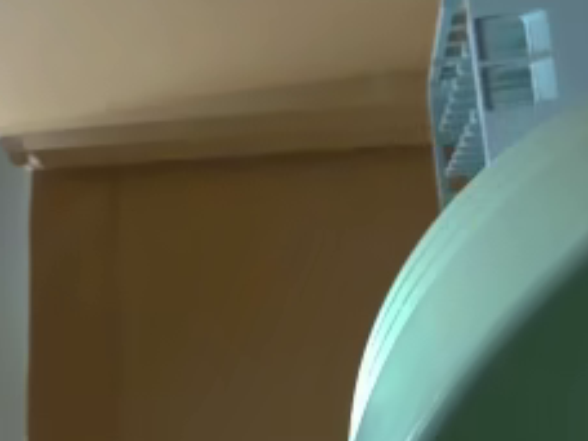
camera range to point (287,215): 1.3m
true distance point (524,81) to point (16,176): 1.0m
camera-to-point (16,176) distance: 1.3m
point (349,313)/point (524,81) farther from lens: point (349,313)
